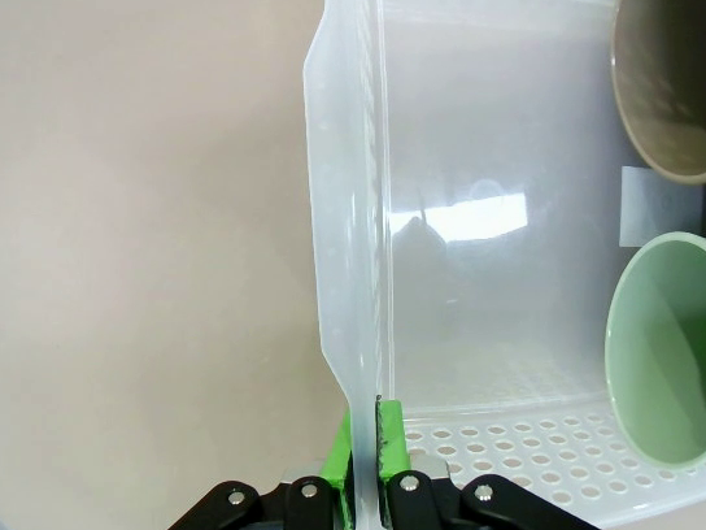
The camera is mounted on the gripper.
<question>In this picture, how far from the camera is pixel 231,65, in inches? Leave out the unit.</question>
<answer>8.0</answer>
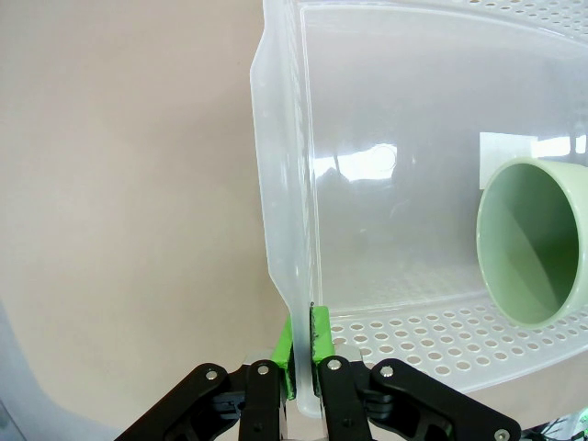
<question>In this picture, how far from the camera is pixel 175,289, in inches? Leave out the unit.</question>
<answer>9.3</answer>
